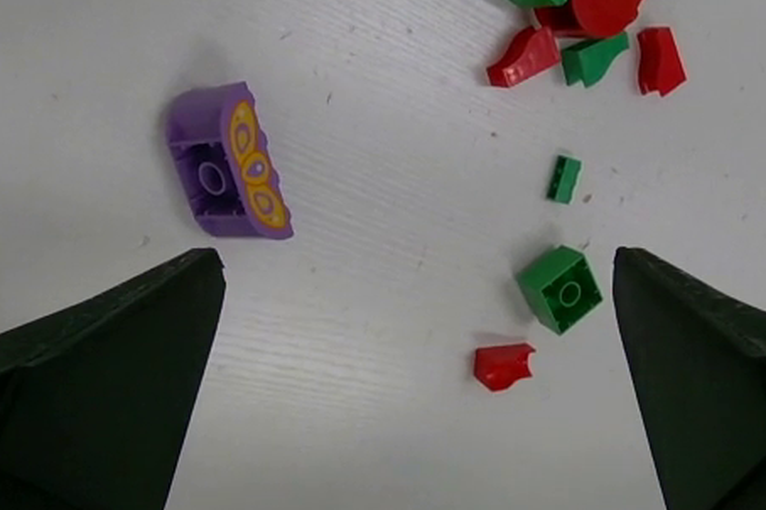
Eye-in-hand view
Reading the image from left to right, which do you come to first, the green brick at column 559, row 287 or the purple brick at column 228, row 161? -> the purple brick
Would shifting the green brick at column 559, row 287 to the left, in the camera's view, reduce its clearance from the purple brick at column 228, row 161? -> yes
